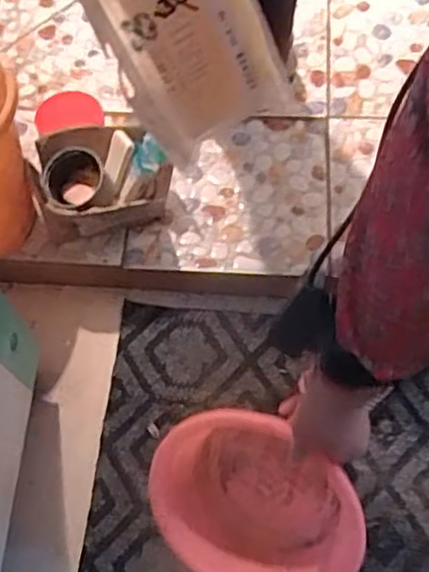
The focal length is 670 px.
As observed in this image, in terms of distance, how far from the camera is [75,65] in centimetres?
119.4

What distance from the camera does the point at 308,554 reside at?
2.559 feet

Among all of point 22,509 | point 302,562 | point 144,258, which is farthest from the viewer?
point 144,258

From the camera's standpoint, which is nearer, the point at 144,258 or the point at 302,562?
the point at 302,562

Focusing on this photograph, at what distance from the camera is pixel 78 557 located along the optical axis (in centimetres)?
91.3

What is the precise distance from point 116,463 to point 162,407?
10.5 cm

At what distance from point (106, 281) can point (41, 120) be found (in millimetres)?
266

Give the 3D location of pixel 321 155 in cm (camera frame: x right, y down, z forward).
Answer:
(17.3, -21.1, 110.3)

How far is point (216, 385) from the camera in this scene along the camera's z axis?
3.299ft

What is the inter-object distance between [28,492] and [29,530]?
51mm

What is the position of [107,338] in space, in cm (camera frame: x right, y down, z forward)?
(-16.5, 8.2, 103.0)

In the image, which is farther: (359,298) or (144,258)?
(144,258)

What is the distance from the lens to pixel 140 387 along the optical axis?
39.52 inches

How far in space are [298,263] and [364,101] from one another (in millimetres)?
325

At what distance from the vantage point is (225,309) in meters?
1.047

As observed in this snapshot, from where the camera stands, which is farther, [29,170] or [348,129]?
[348,129]

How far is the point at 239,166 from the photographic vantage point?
109.3 centimetres

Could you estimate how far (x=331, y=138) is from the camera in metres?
1.118

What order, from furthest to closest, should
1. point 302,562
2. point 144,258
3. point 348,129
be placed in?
point 348,129 > point 144,258 > point 302,562

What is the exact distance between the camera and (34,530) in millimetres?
914

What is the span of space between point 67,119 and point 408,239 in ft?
2.529

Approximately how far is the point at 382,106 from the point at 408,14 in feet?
0.712

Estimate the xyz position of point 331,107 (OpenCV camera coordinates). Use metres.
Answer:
(0.194, -0.296, 1.146)
